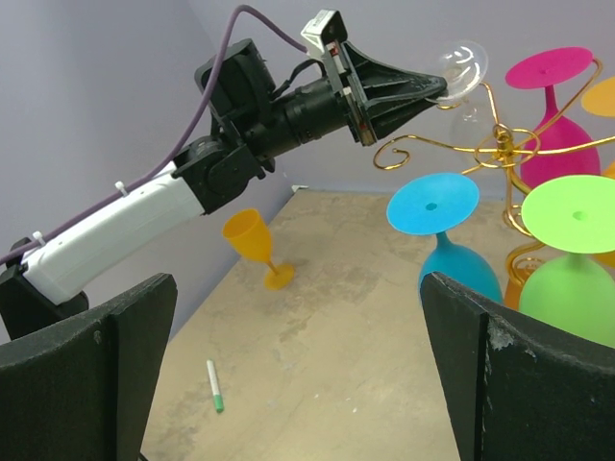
Operator: How far into the scene is point (27, 219), counting from the camera in cm?
Robot: Looks like 72.3 centimeters.
Operator: How far is the green-capped marker from me, looking through this camera in cm? Write "can't see it" for anything that's not in the picture.
Robot: Around 75.0 centimeters.
